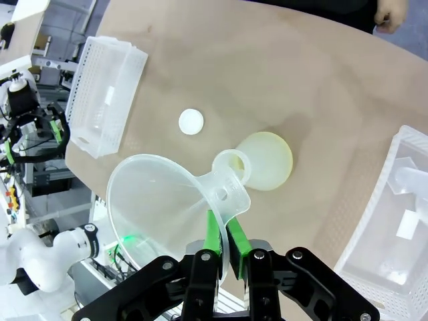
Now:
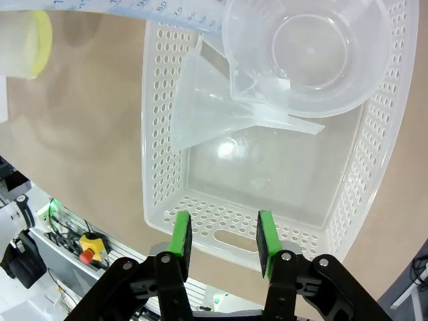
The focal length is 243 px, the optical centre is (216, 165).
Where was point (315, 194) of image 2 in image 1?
[410, 278]
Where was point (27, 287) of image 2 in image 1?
[25, 293]
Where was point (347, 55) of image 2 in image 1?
out of view
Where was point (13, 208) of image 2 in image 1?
[80, 236]
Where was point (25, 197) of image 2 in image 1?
[95, 228]
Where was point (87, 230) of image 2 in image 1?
hidden
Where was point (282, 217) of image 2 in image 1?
[388, 291]
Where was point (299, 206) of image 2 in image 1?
[399, 285]
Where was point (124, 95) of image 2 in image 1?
[310, 195]
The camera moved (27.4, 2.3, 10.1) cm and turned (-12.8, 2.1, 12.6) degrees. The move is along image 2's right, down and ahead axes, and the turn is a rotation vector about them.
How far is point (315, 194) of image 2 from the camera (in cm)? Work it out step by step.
In image 1: (410, 278)
Lens distortion: too large to triangulate
Depth ≈ 26.1 cm
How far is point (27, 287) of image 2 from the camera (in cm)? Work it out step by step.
In image 1: (25, 293)
Lens distortion: too large to triangulate
Depth ≈ 166.6 cm
